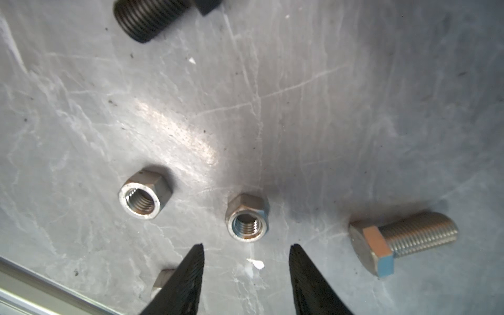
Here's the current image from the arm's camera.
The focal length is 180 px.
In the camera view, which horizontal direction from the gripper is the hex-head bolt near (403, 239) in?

right

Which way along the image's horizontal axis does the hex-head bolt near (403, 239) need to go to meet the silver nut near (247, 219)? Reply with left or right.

left

